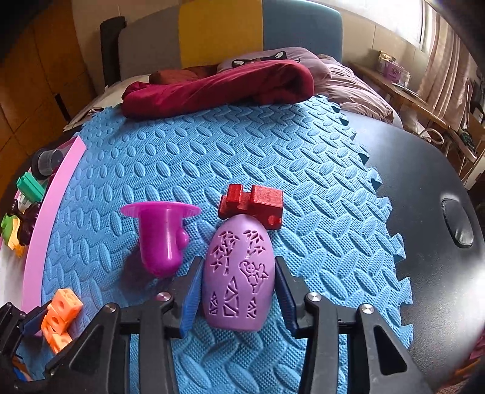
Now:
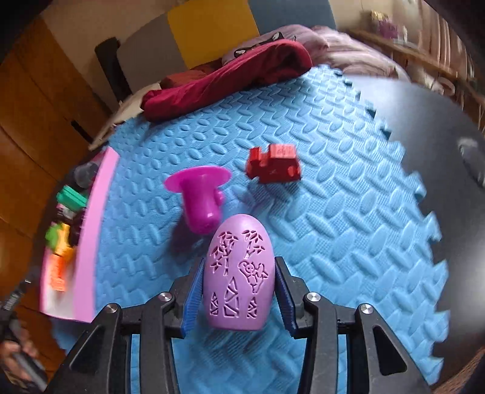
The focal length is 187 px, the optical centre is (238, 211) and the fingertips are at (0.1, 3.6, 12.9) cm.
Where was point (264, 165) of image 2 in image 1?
[243, 208]
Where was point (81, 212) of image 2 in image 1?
[34, 208]
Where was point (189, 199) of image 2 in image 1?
[149, 235]
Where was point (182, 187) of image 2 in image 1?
[142, 217]
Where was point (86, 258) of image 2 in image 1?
[34, 263]
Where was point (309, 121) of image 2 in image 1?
[299, 158]
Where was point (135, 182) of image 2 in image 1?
[95, 187]
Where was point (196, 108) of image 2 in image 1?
[178, 113]
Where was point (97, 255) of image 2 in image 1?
[46, 260]
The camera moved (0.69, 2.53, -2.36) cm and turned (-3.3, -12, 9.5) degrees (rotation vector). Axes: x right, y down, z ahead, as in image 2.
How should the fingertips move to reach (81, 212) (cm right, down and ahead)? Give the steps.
In image 1: (34, 208)
Lens distortion: too large to triangulate
Depth ≈ 19.3 cm
Right of the camera ≈ -22.0 cm
Down from the camera ≈ 0.1 cm
Offset = (right, down, depth) - fingertips = (-22.0, 0.1, 19.3) - (0.1, 3.6, 12.9) = (-22.1, -3.5, 6.4) cm
Would the fingertips close on that exact spot? no
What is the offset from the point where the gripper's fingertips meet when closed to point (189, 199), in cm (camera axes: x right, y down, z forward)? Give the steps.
In image 1: (149, 235)
Lens distortion: too large to triangulate
Depth ≈ 14.0 cm
Right of the camera = (x - centre x) * depth / focal length = (189 - 238) * 14.0 / 187 = -3.7 cm
Down from the camera = (y - centre y) * depth / focal length = (199 - 211) * 14.0 / 187 = -0.9 cm
Offset = (right, down, depth) - fingertips = (-3.7, -0.9, 14.0) - (0.1, 3.6, 12.9) = (-3.8, -4.5, 1.1) cm
Would the fingertips close on that exact spot? no
